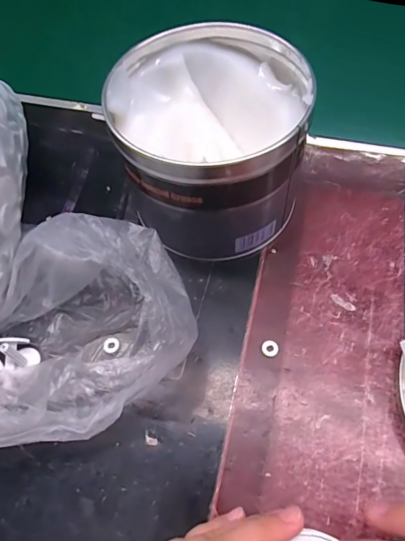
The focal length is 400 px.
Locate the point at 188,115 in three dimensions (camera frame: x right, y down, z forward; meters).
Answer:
(-0.010, -0.108, 0.276)

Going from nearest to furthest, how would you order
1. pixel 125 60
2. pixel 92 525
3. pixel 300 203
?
pixel 92 525, pixel 125 60, pixel 300 203

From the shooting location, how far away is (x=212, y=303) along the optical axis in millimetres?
282

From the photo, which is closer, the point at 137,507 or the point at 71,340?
the point at 137,507

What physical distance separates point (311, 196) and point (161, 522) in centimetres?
24.8

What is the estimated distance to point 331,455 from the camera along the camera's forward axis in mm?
231

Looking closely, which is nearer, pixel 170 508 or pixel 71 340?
pixel 170 508

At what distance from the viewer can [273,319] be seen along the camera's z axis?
0.891 feet

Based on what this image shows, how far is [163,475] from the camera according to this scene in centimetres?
23.3

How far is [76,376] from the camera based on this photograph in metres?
0.254

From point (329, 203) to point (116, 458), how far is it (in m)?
0.238

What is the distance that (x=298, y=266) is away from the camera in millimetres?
289

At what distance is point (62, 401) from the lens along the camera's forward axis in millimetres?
240

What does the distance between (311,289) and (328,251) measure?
0.114 feet

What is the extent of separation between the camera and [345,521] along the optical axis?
8.47 inches

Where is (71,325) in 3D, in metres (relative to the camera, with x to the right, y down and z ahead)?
(-0.092, 0.039, 0.280)

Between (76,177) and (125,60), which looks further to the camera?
(76,177)

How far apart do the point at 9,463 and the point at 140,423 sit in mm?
82

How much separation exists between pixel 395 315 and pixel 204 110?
19.5 cm

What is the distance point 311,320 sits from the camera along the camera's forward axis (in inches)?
10.64

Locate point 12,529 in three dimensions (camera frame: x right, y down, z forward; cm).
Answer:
(-10.7, 14.7, 22.7)

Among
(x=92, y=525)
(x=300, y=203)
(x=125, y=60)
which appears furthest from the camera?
(x=300, y=203)

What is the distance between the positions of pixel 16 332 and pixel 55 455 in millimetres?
88
